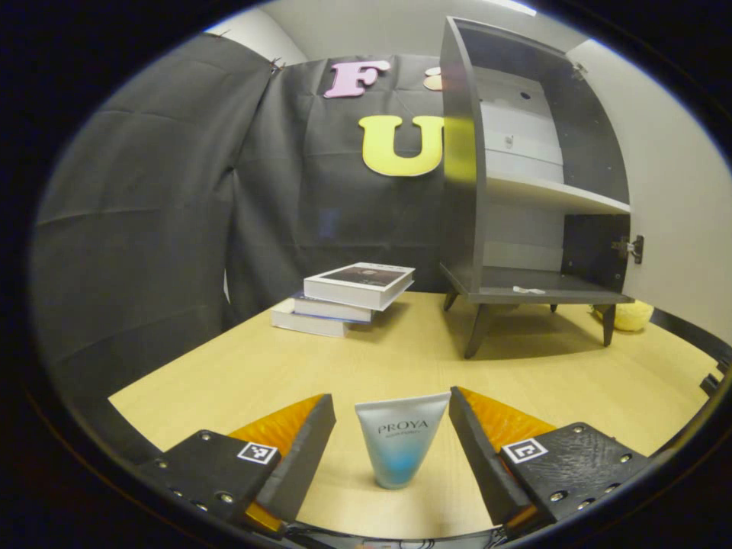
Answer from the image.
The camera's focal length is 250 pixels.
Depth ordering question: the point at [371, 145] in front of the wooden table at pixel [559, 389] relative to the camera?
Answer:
no
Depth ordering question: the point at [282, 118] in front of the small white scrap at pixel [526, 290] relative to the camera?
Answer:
no
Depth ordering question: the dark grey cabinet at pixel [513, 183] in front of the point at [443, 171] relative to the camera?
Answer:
yes
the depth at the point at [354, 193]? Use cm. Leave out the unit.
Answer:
82.5
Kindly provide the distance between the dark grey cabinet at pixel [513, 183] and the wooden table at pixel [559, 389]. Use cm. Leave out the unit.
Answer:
39.2
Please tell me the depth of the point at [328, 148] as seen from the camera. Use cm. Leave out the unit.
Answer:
82.5
